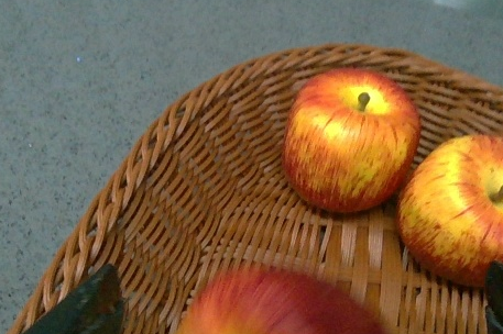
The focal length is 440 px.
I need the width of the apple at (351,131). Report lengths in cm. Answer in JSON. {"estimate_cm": 6.3}
